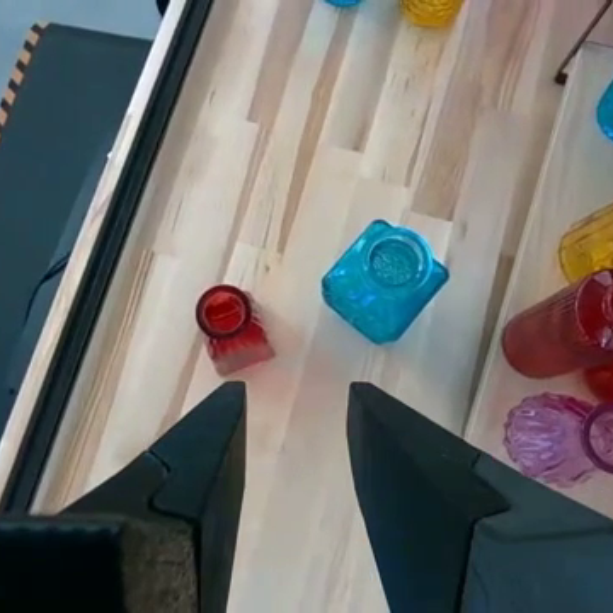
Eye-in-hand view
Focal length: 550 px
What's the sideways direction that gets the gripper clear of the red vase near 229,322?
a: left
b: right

b

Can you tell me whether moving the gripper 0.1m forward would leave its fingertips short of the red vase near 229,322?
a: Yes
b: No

a

